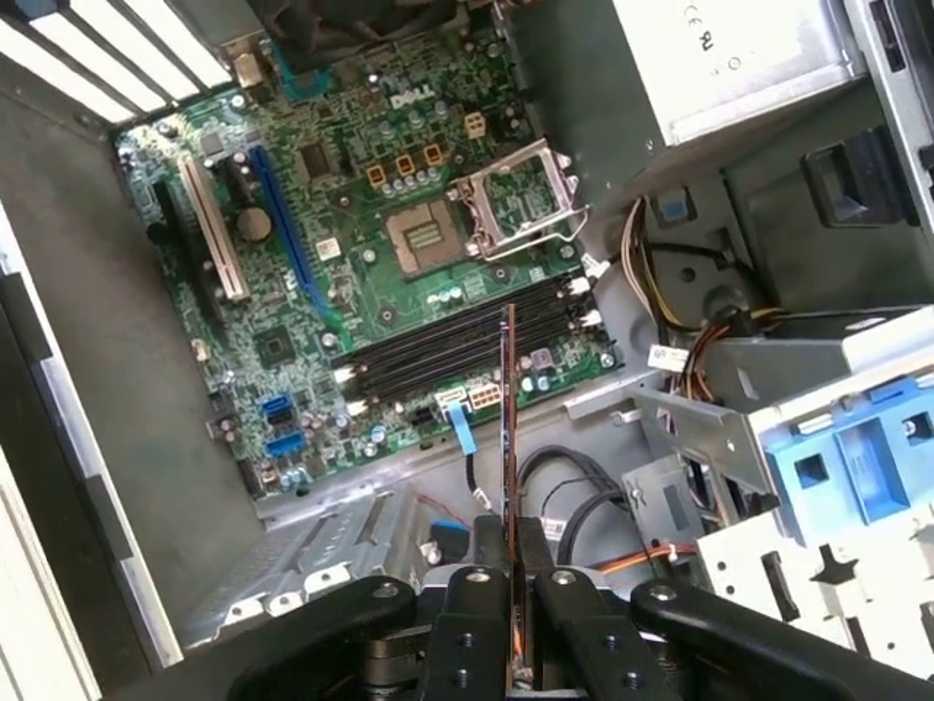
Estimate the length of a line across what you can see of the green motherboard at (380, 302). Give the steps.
Actual size ≈ 22.4 cm
Opposite edges: (308, 98), (430, 442)
Size in the image = sqrt((430 - 308)^2 + (442 - 98)^2) = 365 px
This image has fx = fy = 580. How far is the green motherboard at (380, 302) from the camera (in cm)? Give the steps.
Distance = focal length * actual size / size in the image = 580 * 22.4 / 365 = 35.6 cm
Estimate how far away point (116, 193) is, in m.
0.338
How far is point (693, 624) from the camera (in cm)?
9.9
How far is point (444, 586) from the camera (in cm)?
11.9
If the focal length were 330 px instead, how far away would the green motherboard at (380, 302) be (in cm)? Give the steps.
Distance = focal length * actual size / size in the image = 330 * 22.4 / 365 = 20.3 cm
